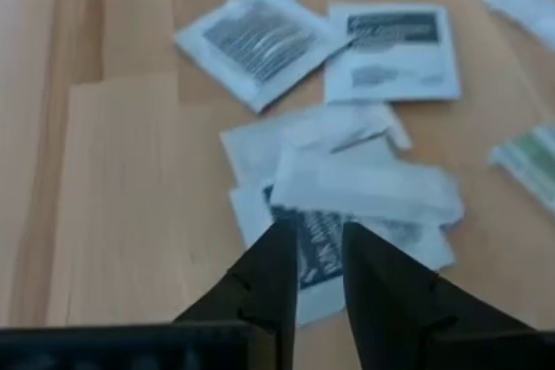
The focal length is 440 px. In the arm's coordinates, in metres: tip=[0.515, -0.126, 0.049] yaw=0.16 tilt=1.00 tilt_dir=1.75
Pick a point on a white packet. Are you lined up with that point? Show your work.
White packet: at (311, 247)
Where the gripper would land if lowered vertically: (320, 275)
Offset right in the image ≈ -0.003 m
Offset up in the image ≈ 0.010 m
Image right, in the arm's axes = (cos(yaw), sin(yaw)) = (cos(0.16), sin(0.16)) = (0.987, 0.159)
Image up, in the arm's axes = (-sin(yaw), cos(yaw)) = (-0.159, 0.987)
Move = offset right × image right + offset up × image up = -0.003 × (0.987, 0.159) + 0.010 × (-0.159, 0.987) = (-0.005, 0.009) m
Target = tip + move = (0.515, -0.126) + (-0.005, 0.009) = (0.510, -0.117) m
Length of the move = √((-0.005)² + 0.009²) = 0.010 m
Lined up (within 0.02 m)? 0.010 < 0.02, so yes
